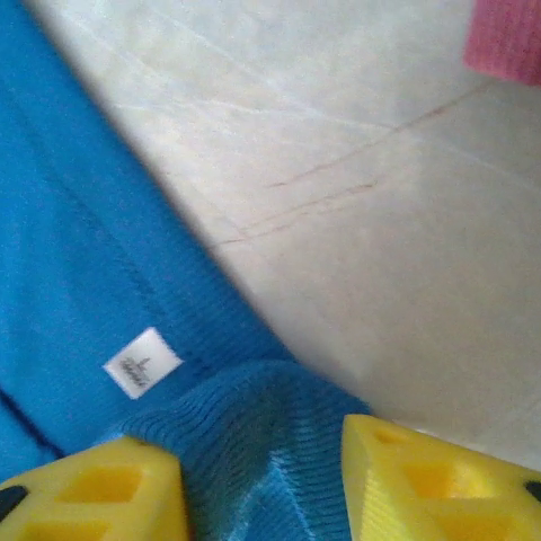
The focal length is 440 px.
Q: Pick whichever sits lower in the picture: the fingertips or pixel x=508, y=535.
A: Pixel x=508, y=535
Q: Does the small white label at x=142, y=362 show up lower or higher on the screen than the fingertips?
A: Higher
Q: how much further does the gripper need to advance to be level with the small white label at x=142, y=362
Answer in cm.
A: 2.7 cm
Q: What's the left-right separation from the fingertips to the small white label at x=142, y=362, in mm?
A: Left by 34 mm
